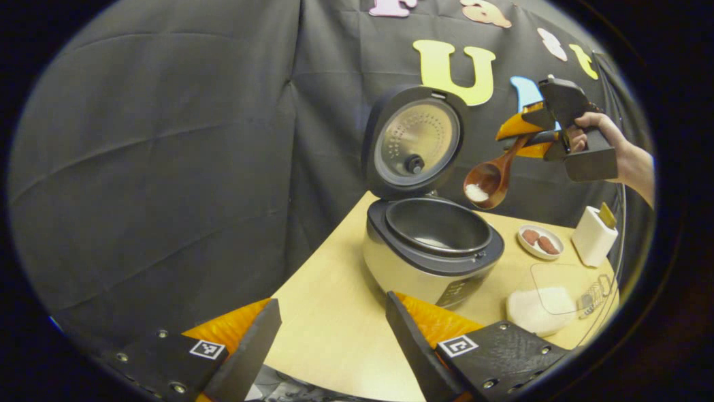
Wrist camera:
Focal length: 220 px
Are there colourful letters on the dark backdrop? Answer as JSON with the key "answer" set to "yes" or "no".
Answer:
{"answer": "yes"}
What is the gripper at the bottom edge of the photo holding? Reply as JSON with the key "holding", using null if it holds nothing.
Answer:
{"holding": null}
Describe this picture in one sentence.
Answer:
An open rice cooker sits on a light wooden table in front of a black curtain, while a person's hand uses a gripper to hold a wooden spoon near it.
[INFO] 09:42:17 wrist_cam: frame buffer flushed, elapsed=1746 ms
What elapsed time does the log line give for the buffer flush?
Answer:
The elapsed time was 1746 ms.
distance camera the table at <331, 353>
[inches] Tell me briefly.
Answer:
10.6 inches.
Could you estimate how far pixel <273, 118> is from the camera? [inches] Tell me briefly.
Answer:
Maybe 28.8 inches.
